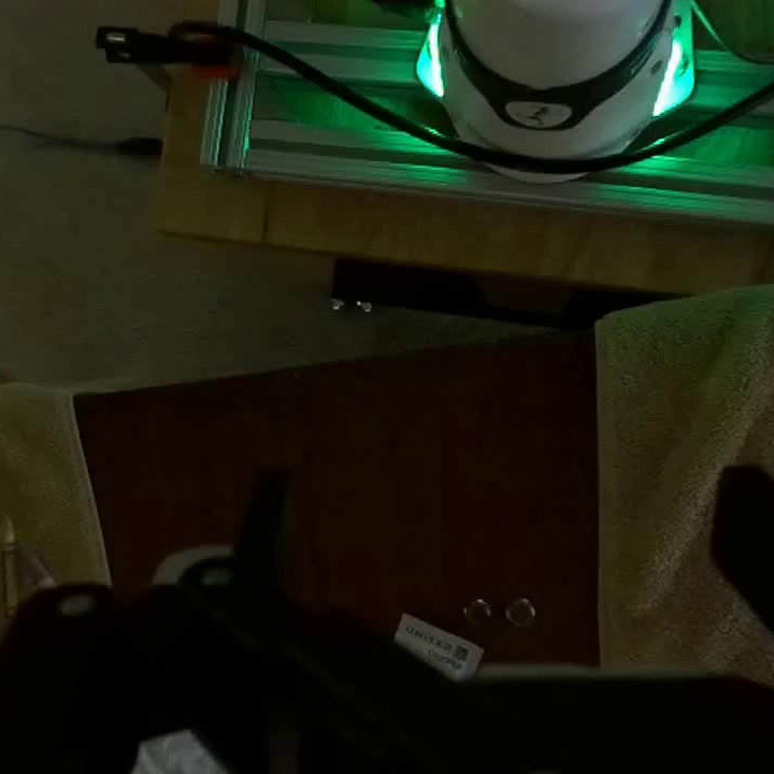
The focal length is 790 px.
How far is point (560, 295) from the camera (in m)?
0.747
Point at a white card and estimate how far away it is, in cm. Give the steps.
Pixel: (439, 645)
Opposite edges: (396, 630), (477, 667)
Size in the image = √((477 - 396)² + (667 - 630)²) = 89 px
Real size ≈ 6.5 cm
Depth = focal length · real size / size in the image = 790 · 6.5 / 89 = 57.7 cm
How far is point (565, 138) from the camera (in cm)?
51.6
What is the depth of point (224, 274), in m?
1.442
